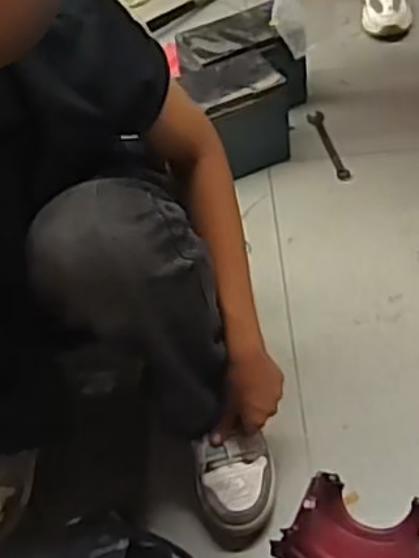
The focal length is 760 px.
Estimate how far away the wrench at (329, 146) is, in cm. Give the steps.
Opposite edges: (311, 110), (347, 182)
True size across the view ≈ 15.9 cm
Size in pixels = sqrt((347 - 311)^2 + (182 - 110)^2) = 80 px
Distance = focal length * true size / size in pixels = 760 * 15.9 / 80 = 151.1 cm
